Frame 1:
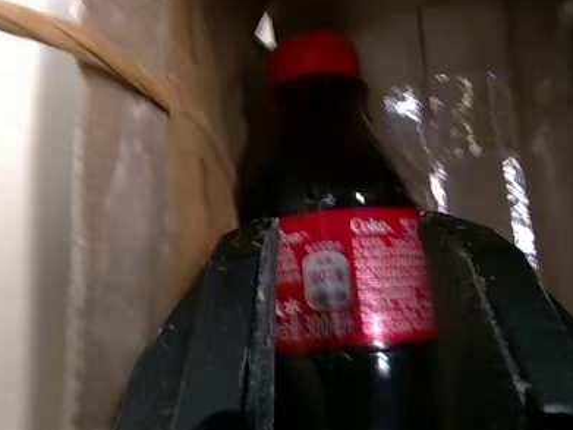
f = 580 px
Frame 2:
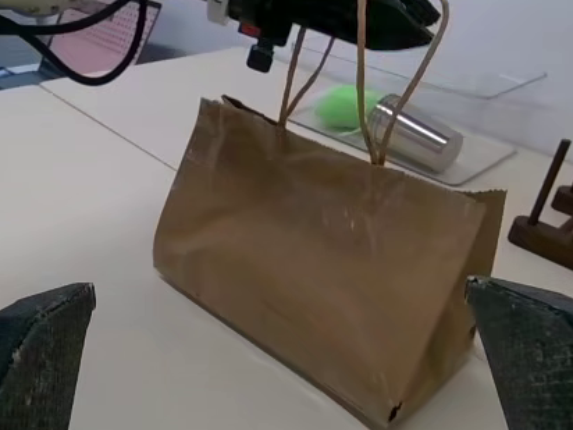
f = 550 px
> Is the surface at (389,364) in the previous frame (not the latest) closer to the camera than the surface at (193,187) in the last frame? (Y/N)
Y
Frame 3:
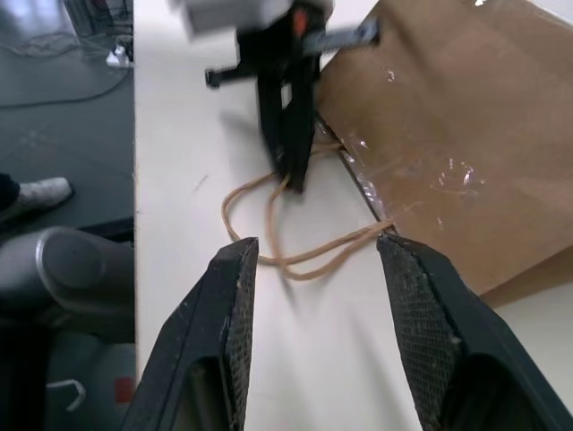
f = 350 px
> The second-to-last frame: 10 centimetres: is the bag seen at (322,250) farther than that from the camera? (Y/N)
Y
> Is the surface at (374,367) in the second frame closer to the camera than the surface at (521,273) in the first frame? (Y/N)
N
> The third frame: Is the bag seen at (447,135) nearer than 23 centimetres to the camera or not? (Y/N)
Y
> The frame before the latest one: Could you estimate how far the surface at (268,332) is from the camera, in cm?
approx. 32.5 centimetres
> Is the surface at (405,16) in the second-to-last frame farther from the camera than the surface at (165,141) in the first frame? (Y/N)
Y
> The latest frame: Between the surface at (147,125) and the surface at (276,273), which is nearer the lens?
the surface at (276,273)
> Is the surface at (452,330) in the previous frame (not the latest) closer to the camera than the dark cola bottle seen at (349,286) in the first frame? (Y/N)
N
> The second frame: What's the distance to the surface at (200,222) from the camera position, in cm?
approx. 34.8 centimetres
